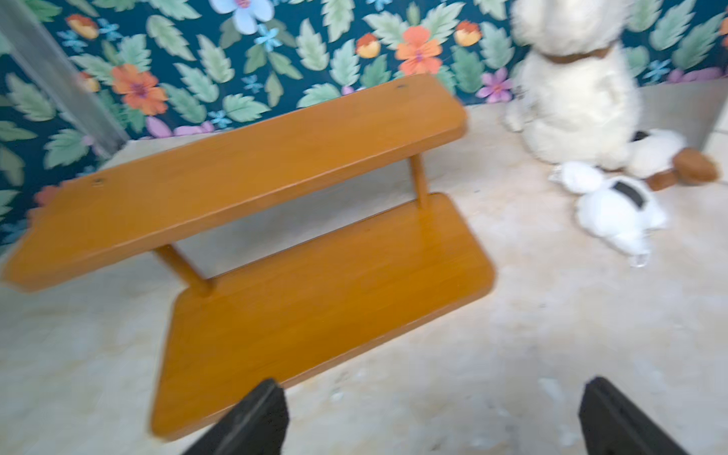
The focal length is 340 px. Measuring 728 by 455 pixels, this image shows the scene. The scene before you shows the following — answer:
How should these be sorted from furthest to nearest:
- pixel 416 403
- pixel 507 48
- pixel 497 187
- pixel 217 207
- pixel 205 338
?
pixel 507 48, pixel 497 187, pixel 205 338, pixel 416 403, pixel 217 207

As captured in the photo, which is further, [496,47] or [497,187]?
[496,47]

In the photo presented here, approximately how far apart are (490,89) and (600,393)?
1.754 ft

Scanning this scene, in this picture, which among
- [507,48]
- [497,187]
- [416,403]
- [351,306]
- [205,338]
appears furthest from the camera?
[507,48]

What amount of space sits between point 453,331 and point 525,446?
89mm

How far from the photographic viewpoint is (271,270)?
0.37m

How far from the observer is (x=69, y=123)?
693mm

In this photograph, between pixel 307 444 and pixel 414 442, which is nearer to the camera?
pixel 414 442

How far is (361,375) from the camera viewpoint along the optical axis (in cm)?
28.0

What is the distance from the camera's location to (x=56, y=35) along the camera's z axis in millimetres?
634

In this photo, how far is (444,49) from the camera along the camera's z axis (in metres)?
0.50

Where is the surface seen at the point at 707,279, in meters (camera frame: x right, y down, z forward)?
(0.292, 0.043, 0.244)

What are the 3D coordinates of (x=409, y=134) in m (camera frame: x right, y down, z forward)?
(0.033, -0.060, 0.229)

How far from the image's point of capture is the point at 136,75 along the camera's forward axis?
65.5cm

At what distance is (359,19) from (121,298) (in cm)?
44.9

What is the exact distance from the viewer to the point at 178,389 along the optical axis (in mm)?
311

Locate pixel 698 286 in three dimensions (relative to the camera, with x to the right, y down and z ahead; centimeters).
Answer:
(28.1, 4.8, 24.3)

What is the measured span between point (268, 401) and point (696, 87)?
2.147ft

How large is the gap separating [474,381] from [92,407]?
0.32 m

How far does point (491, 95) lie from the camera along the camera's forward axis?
53.0 cm

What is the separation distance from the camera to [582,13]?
0.25m

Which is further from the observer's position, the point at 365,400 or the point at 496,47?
the point at 496,47

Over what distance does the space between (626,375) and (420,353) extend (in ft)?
0.50
